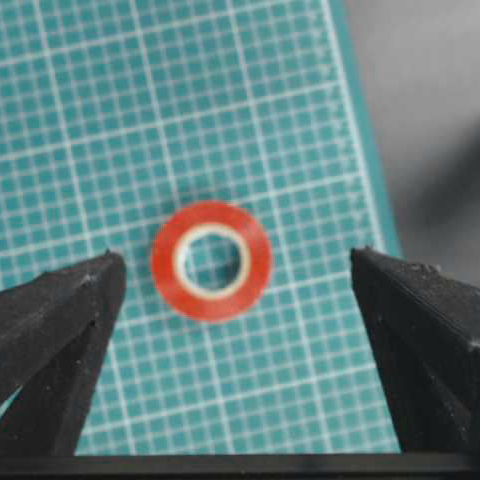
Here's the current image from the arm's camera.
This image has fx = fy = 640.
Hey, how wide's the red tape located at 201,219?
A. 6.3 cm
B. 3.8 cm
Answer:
A
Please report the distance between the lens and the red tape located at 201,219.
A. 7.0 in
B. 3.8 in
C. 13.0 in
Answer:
C
